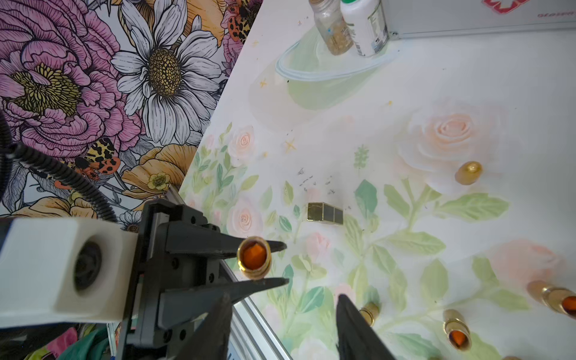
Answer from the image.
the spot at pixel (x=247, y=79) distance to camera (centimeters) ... 53.1
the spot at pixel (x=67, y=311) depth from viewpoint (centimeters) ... 7.8
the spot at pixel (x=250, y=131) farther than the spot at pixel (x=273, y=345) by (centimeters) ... 14.0
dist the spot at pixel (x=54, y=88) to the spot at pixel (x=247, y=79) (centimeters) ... 39.8
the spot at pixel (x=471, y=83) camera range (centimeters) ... 25.3
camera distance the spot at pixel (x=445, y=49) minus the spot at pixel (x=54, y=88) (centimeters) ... -13.4
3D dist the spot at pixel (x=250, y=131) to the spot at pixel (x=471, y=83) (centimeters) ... 39.0
